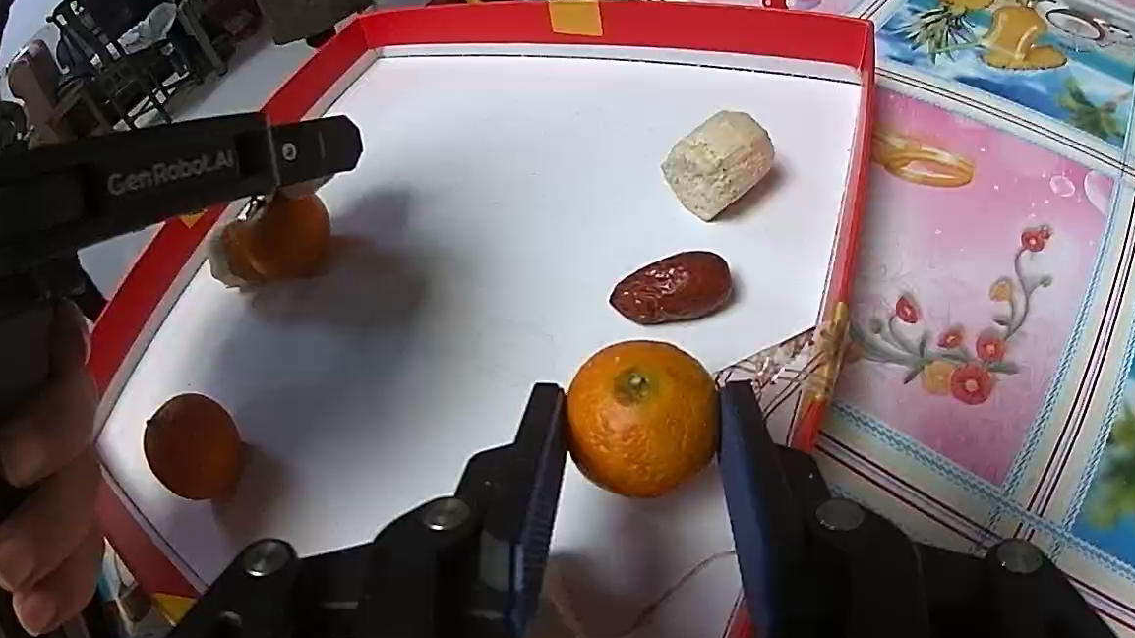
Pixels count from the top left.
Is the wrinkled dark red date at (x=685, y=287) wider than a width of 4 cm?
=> no
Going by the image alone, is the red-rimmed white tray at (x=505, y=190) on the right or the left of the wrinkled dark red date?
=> left
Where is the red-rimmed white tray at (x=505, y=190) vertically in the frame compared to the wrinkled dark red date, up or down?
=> up
